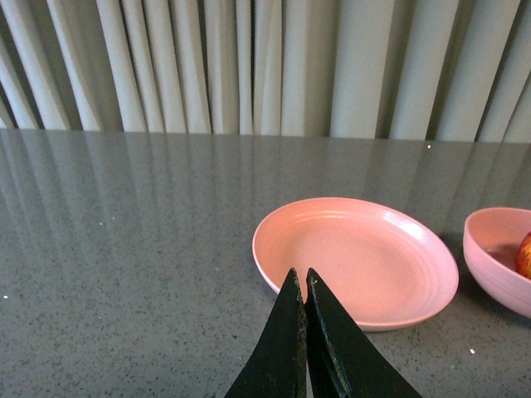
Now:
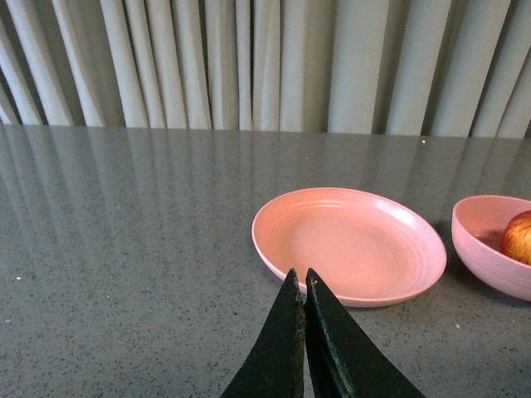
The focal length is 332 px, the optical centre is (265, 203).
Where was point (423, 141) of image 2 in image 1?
[428, 146]
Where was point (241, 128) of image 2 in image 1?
[242, 133]
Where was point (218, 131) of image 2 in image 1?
[218, 135]
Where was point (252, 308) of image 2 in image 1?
[253, 331]
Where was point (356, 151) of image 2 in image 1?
[360, 156]
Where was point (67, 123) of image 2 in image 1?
[64, 127]
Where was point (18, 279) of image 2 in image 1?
[5, 297]
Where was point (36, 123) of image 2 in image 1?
[32, 127]
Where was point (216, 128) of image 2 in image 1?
[216, 132]
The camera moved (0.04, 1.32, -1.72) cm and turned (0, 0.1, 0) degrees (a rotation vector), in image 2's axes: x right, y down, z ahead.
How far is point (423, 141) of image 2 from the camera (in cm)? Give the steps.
Match in image 1: (428, 146)
Lens distortion: small
Without the rotation = (428, 146) rotated by (0, -0.1, 0) degrees = (427, 146)
Disparity in y = 146 − 141 = 5 px, too small to triangulate
Estimated depth ≈ 68.9 cm
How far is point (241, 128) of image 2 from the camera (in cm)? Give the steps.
Match in image 1: (242, 133)
Lens distortion: small
Without the rotation = (242, 133) rotated by (0, -0.1, 0) degrees = (241, 133)
Disparity in y = 133 − 128 = 5 px, too small to triangulate
Estimated depth ≈ 72.3 cm
